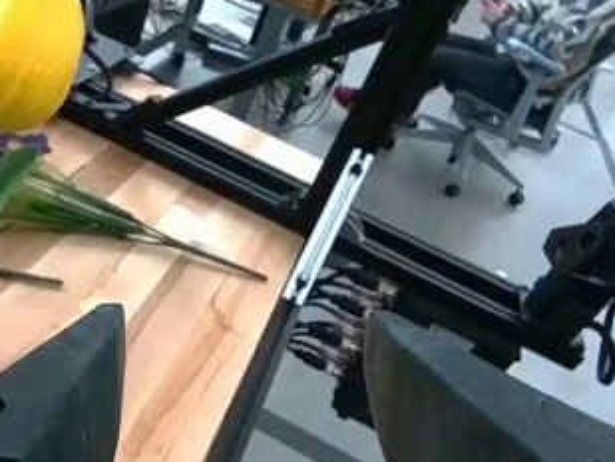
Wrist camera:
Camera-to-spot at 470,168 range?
3.67 meters.

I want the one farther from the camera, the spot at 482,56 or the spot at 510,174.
The spot at 510,174.

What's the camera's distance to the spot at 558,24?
2.74 meters.

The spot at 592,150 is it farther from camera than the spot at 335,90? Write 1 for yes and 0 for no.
1

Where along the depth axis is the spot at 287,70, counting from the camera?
0.59 meters.

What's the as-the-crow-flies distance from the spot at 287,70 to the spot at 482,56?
2.47 meters.

